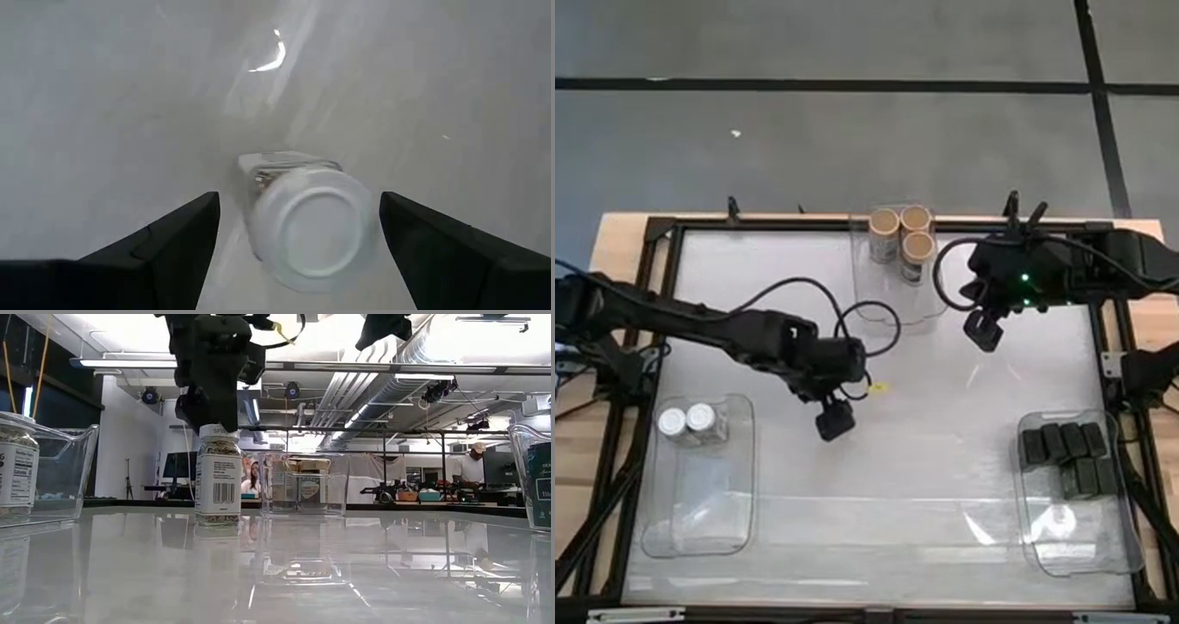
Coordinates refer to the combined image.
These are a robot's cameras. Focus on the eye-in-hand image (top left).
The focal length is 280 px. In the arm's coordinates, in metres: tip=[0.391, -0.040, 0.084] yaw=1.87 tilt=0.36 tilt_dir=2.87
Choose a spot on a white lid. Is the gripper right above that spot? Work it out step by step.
White lid: pixel (314, 226)
Where the gripper would land: (303, 206)
Offset right in the image ≈ 0.000 m
Offset up in the image ≈ -0.004 m
Image right, in the arm's axes = (cos(yaw), sin(yaw)) = (cos(1.87), sin(1.87)) = (-0.295, 0.956)
Image up, in the arm's axes = (-sin(yaw), cos(yaw)) = (-0.956, -0.295)
Move = offset right × image right + offset up × image up = 0.000 × (-0.295, 0.956) + (-0.004) × (-0.956, -0.295) = (0.004, 0.001) m
Target = tip + move = (0.391, -0.040) + (0.004, 0.001) = (0.395, -0.039) m
Distance to move = √(0.004² + 0.001²) = 0.004 m
Lined up (within 0.02 m)? 0.004 < 0.02, so yes
